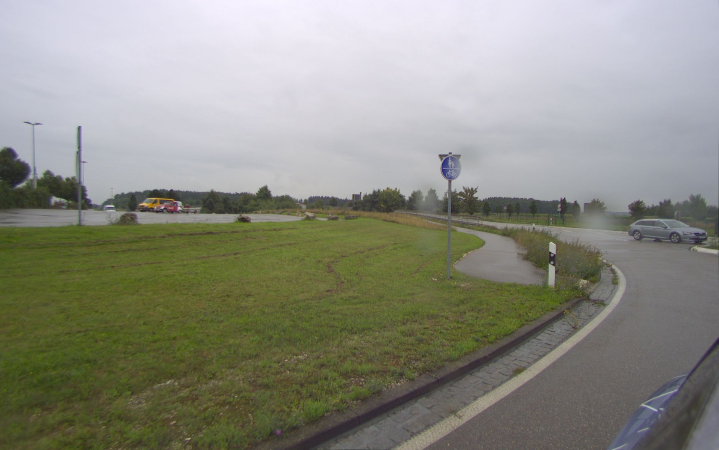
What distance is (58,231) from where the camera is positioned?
9.31m

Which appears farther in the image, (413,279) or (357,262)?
(357,262)

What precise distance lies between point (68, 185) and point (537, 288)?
70829mm

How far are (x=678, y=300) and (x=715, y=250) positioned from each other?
15326 mm

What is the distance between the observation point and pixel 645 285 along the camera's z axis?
30.1 ft

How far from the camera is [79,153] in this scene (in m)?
10.7

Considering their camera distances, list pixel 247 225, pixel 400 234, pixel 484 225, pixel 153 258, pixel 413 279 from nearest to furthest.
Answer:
1. pixel 153 258
2. pixel 413 279
3. pixel 247 225
4. pixel 400 234
5. pixel 484 225

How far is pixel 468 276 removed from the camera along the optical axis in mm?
9414

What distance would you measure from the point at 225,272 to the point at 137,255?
7.62ft

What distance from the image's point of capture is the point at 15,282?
19.5 feet

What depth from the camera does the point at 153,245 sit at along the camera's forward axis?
943 centimetres

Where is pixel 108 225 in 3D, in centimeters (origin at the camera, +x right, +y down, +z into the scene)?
(-715, 15, 1077)

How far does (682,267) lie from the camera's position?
12.2m

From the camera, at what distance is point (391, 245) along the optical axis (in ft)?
50.7

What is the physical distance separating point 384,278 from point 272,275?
270 centimetres

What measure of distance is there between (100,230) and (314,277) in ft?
21.0

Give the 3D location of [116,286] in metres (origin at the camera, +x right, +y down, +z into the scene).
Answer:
(-3.93, 1.05, 6.14)

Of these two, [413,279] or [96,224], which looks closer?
[413,279]

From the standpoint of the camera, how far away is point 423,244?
17336 millimetres

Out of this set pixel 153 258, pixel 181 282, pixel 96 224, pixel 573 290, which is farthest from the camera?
pixel 96 224

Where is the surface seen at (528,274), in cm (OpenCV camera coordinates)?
(470, 140, 1004)

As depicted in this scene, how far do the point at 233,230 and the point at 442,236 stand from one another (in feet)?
48.9

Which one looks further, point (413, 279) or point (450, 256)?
point (450, 256)
